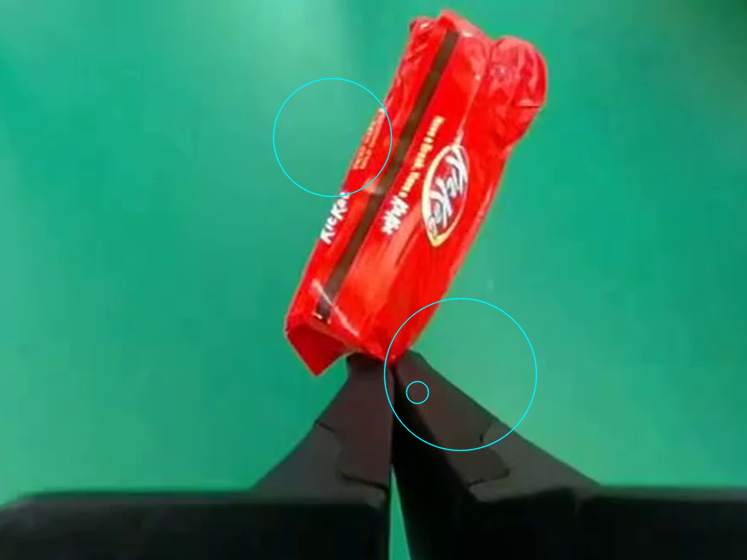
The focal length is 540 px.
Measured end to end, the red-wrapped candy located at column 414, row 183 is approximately 6.9cm.
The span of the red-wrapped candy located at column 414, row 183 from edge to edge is 2.8cm.
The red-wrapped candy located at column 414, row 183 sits 10.2cm from the camera.
